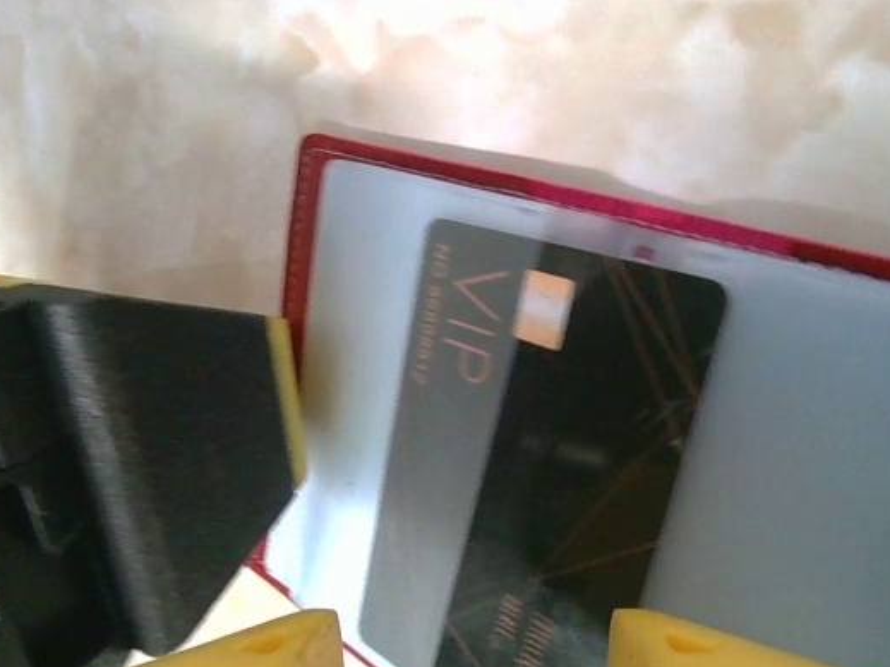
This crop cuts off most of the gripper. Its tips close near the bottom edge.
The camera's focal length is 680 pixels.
My fingers reach the black credit card at (558, 367) once I move 13 mm to the right, 29 mm up and 29 mm forward.
